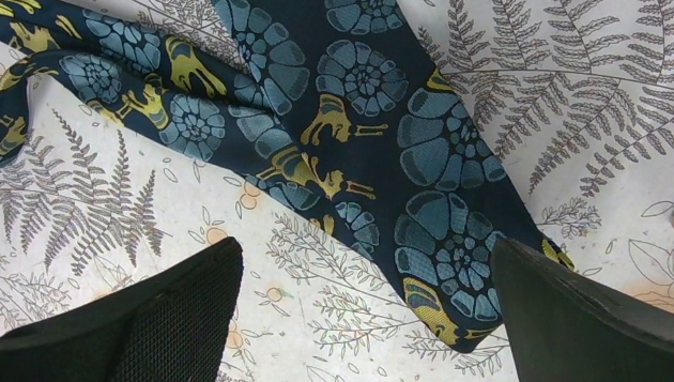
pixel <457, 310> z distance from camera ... 18cm
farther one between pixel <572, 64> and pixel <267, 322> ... pixel <267, 322>
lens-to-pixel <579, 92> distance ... 18cm
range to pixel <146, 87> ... 22cm
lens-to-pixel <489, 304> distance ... 17cm
